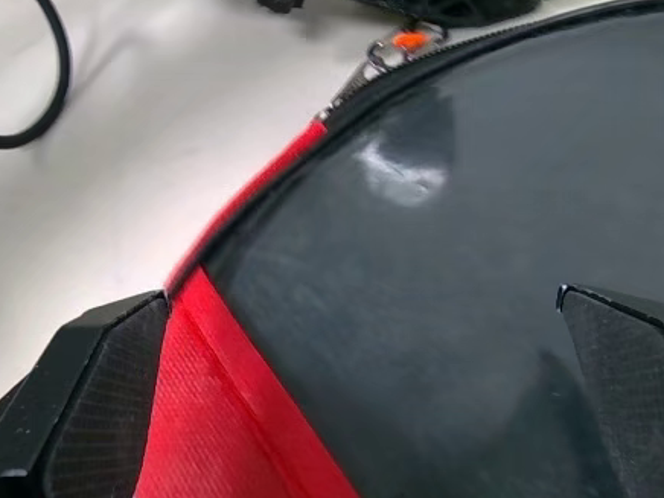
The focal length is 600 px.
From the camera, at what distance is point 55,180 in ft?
0.693

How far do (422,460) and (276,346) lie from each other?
0.128 feet

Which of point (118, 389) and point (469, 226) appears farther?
point (469, 226)

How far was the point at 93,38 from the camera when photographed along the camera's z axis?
0.251 metres

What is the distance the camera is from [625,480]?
0.282ft

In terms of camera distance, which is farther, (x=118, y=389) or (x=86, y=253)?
(x=86, y=253)

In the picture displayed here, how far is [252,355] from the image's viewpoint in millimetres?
136

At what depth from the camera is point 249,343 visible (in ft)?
0.450

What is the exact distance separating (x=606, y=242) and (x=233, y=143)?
120mm

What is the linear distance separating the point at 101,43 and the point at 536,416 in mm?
223

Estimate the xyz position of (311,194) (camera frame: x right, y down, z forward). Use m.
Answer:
(-0.005, -0.014, 0.152)

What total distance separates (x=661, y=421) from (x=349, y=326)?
0.065m

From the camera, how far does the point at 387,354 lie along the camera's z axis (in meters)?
0.130

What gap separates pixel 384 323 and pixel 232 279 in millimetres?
43

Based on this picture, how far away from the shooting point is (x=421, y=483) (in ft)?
0.389

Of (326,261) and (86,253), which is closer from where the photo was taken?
(326,261)

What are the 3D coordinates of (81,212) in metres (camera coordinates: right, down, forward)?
(-0.086, -0.013, 0.201)

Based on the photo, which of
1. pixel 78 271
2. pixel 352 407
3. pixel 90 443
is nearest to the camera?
pixel 90 443

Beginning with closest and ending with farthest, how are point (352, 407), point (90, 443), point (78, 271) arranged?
point (90, 443)
point (352, 407)
point (78, 271)

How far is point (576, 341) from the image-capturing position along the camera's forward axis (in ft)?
0.339

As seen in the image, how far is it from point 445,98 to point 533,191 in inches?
1.39

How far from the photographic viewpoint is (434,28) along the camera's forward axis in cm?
21.5

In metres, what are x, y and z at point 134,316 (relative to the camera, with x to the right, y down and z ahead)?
(-0.029, 0.010, 0.087)
